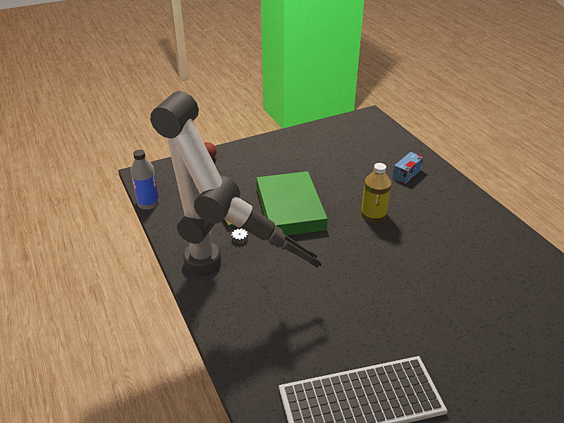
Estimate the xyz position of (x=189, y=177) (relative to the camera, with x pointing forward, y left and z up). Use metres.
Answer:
(1.208, 0.199, 0.074)

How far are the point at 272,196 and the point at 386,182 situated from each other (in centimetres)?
31.3

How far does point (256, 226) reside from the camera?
117.1cm

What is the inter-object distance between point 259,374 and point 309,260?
0.851ft

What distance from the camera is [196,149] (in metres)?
1.128

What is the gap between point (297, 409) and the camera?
106.5 centimetres

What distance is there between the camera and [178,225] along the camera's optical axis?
1.291m

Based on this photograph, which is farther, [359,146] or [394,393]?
[359,146]

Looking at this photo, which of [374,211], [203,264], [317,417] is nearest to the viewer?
[317,417]

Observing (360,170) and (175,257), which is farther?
(360,170)

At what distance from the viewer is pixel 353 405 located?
1.072 metres

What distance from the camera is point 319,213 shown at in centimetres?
148.3

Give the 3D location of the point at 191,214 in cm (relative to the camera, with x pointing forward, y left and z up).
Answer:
(126.8, 20.6, -0.7)

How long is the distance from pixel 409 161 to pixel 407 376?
0.726 metres

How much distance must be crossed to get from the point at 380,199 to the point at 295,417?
634 mm

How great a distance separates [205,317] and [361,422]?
1.367 ft

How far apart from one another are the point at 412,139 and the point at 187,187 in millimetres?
910

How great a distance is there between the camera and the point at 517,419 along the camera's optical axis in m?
1.067

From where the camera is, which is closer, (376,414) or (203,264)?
(376,414)

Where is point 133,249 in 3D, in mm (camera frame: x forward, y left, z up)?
(2567, 682, -173)

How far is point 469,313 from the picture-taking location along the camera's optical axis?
127.0cm

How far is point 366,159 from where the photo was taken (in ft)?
5.751

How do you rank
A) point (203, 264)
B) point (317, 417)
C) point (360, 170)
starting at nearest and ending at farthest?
point (317, 417) → point (203, 264) → point (360, 170)
